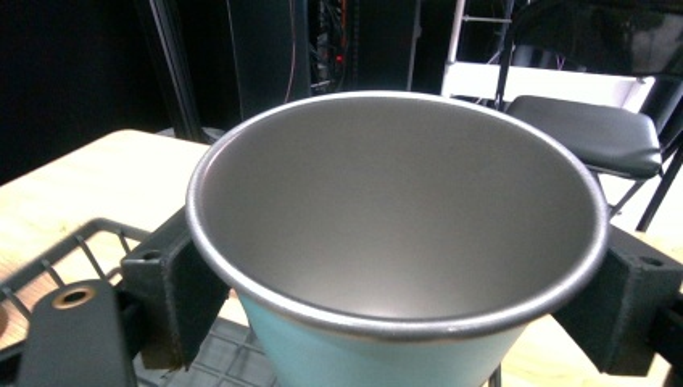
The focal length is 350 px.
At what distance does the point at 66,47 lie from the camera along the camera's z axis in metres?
1.066

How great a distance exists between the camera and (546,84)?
1501 mm

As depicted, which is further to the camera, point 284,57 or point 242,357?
point 284,57

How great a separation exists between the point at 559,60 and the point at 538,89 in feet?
0.860

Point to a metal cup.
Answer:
(398, 234)

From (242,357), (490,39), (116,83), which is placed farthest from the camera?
(490,39)

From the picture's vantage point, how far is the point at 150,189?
414mm

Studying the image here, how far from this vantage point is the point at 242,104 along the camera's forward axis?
4.509 feet

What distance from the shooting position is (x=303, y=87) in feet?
4.754

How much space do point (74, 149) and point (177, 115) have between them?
1.196 feet

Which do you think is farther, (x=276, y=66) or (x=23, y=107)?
(x=276, y=66)

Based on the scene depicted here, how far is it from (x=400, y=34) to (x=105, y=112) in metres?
1.179

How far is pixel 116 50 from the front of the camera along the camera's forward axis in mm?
1207

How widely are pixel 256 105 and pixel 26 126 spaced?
2.345ft

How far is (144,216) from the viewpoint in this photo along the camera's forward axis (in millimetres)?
371

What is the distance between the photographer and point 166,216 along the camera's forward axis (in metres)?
0.370

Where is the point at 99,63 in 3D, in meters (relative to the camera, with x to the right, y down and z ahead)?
(-0.812, -0.435, 1.167)

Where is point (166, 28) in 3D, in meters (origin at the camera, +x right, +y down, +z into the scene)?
(-0.616, -0.583, 1.229)
